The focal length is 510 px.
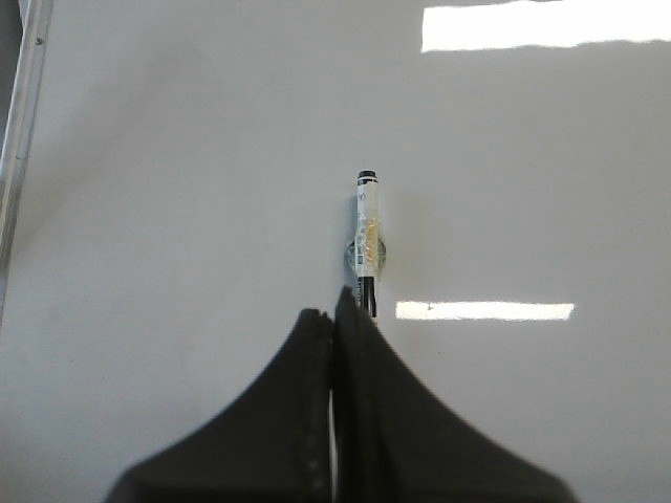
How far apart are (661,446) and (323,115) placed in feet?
1.110

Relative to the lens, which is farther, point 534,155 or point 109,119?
point 109,119

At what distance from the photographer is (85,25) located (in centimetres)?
45.4

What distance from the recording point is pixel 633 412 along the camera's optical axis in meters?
0.353

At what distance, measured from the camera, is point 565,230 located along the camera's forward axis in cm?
38.6

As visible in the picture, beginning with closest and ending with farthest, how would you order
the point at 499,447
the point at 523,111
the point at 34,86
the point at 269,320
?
the point at 499,447 → the point at 269,320 → the point at 523,111 → the point at 34,86

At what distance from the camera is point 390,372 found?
0.091 metres

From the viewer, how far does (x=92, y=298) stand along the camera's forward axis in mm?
393

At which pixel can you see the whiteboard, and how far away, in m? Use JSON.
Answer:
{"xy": [158, 210], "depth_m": 0.408}

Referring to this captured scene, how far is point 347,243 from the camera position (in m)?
0.392

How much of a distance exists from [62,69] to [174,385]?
0.285 meters

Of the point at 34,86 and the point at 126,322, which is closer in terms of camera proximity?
the point at 126,322

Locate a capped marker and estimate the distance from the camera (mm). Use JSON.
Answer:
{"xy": [367, 236], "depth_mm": 368}

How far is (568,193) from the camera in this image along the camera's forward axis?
393mm

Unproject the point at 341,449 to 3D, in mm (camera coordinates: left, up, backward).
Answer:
(-1, -42, -98)

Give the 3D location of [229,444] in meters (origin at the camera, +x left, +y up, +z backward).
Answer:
(0.014, -0.028, -0.066)

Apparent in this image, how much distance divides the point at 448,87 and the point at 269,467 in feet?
1.311

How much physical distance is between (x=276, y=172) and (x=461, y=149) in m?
0.148

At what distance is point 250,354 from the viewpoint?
1.233 feet
